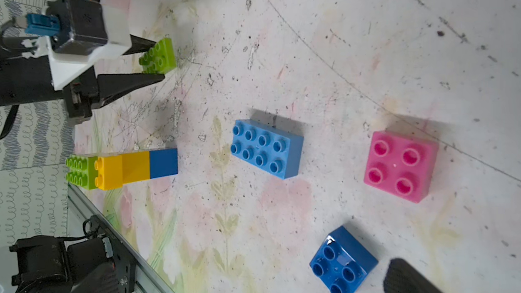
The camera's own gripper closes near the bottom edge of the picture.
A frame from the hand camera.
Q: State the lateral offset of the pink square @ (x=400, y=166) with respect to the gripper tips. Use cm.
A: Right: 8.7 centimetres.
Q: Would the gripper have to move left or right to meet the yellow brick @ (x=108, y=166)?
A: Left.
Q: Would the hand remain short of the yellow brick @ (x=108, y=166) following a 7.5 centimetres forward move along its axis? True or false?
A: True.
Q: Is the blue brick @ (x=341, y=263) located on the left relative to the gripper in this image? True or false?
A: False.
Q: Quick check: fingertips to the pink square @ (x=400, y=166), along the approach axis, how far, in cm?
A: 7.2 centimetres.
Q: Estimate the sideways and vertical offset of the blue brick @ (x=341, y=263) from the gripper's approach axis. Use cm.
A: Right: 6.2 centimetres; down: 7.8 centimetres.
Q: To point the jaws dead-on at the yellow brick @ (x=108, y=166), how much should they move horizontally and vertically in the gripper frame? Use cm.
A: Left: 14.7 centimetres; down: 8.3 centimetres.
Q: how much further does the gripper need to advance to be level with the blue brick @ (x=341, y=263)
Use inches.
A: 2.6 inches.
